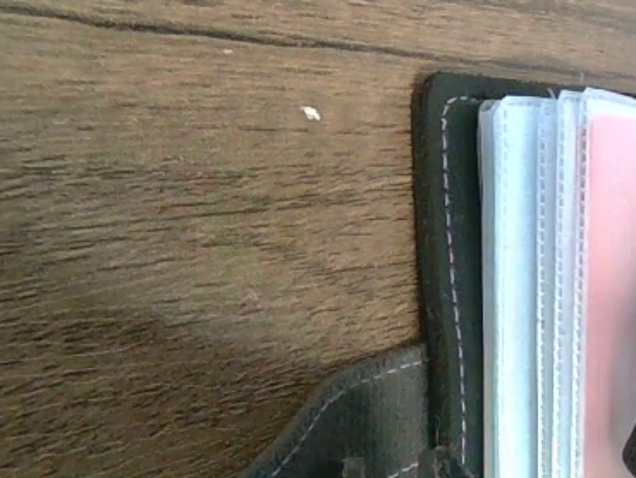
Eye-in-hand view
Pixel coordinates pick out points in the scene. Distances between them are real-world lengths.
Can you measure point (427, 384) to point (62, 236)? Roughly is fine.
Around 6 centimetres.
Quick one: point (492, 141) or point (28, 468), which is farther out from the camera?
Point (492, 141).
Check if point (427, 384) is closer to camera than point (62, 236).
No.
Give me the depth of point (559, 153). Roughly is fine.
Around 10 centimetres.
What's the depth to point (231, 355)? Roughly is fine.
Around 9 centimetres.
